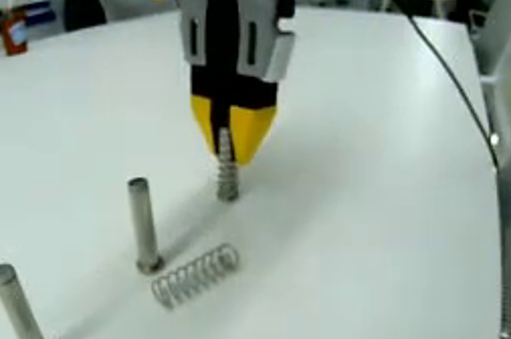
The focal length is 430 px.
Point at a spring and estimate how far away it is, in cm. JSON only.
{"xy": [178, 285], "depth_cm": 23.7}
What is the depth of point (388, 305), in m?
0.209
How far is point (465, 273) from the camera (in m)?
0.223
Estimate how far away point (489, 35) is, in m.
1.046
